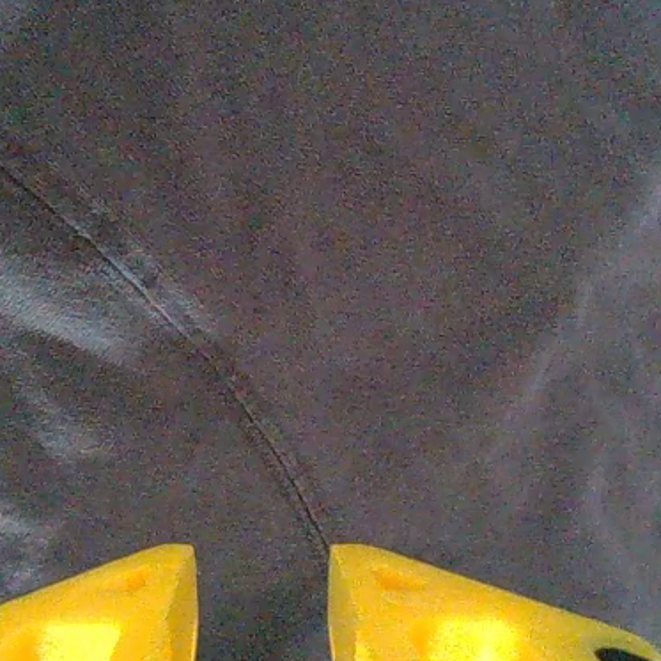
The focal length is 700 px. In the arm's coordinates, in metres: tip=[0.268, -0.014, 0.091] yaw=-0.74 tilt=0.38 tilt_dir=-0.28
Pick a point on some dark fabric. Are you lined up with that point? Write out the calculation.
Dark fabric: pixel (257, 227)
Where the gripper would land: (151, 385)
Gap right in the picture: about 0.026 m
Gap up in the picture: about 0.035 m
Picture right, in the arm's axes = (cos(yaw), sin(yaw)) = (cos(-0.74), sin(-0.74)) = (0.738, -0.674)
Picture up, in the arm's axes = (-sin(yaw), cos(yaw)) = (0.674, 0.738)
Move = gap right * picture right + gap up * picture up = 0.026 * (0.738, -0.674) + 0.035 * (0.674, 0.738) = (0.043, 0.008) m
Goal = tip + move = (0.268, -0.014) + (0.043, 0.008) = (0.311, -0.006) m
Length of the move = sqrt(0.043^2 + 0.008^2) = 0.044 m
Lined up (within 0.02 m)? 0.044 >= 0.02, so no
